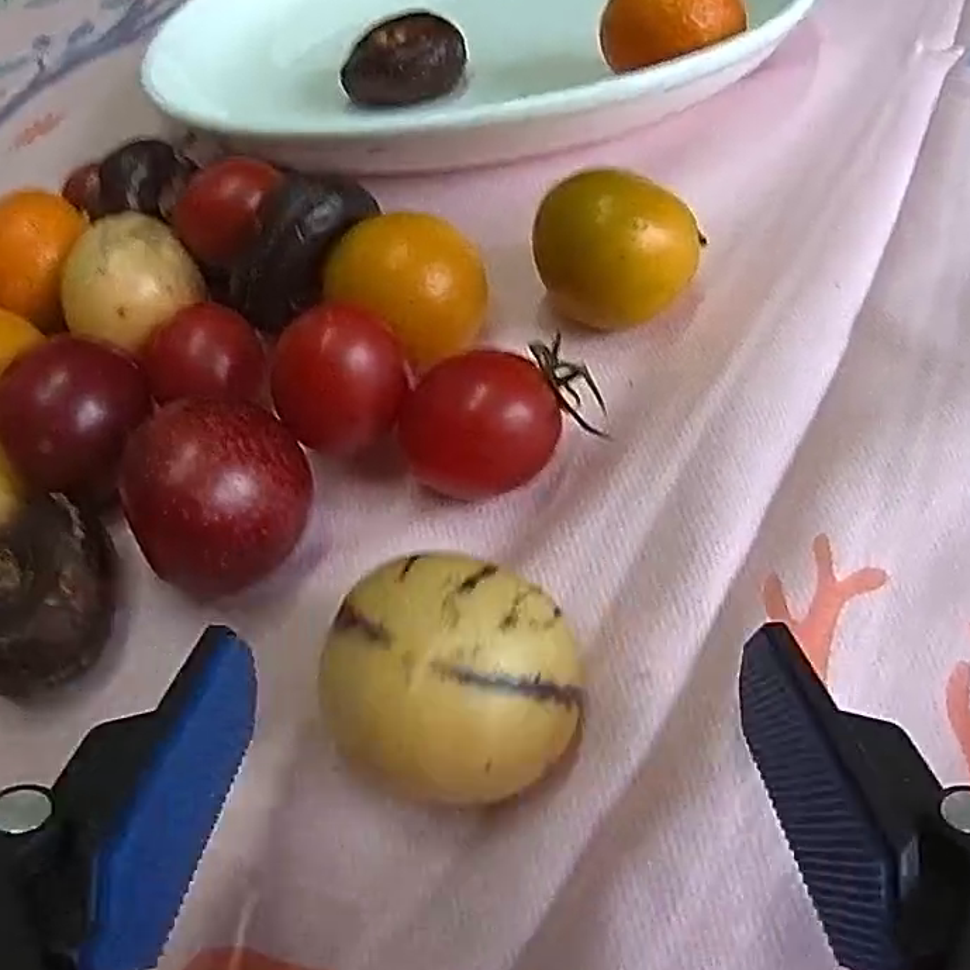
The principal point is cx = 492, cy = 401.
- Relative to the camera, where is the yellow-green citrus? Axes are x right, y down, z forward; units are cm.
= (2.5, -3.3, 18.5)
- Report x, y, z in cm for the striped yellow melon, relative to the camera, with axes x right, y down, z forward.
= (-0.7, 3.7, 11.8)
